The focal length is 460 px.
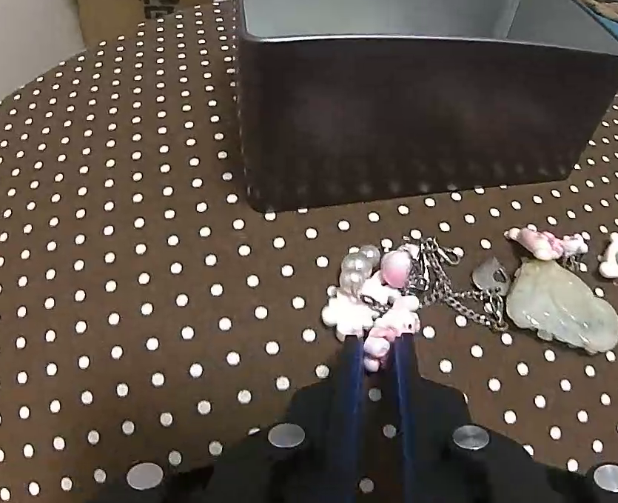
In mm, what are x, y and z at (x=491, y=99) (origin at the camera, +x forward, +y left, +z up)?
(135, -59, 50)

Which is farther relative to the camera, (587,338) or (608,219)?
(608,219)

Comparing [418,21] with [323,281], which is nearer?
[323,281]

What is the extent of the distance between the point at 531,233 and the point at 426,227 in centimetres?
3.9

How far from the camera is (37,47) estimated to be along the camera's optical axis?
0.766 metres

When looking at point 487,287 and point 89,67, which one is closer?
point 487,287

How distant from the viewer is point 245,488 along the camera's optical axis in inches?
2.64

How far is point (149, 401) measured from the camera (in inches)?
4.84

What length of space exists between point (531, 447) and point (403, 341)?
0.175 feet

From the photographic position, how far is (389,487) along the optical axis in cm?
11.1

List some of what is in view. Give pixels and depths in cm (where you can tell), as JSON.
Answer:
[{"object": "dark open tin box", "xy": [425, 123], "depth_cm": 14.1}, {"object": "metal chain", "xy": [461, 307]}, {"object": "brown dotted table", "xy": [47, 256], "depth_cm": 14.9}, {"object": "pink clip", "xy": [547, 243], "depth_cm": 14.3}, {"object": "pale green jade pendant", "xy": [565, 304], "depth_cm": 13.1}]

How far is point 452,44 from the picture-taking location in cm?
11.6

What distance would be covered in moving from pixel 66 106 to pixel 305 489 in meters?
0.206

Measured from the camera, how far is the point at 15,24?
0.672 meters

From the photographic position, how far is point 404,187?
0.166m

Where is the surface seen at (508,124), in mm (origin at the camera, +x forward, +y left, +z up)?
(147, -70, 45)

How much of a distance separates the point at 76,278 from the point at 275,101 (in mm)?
90

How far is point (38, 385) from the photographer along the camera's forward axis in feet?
0.400
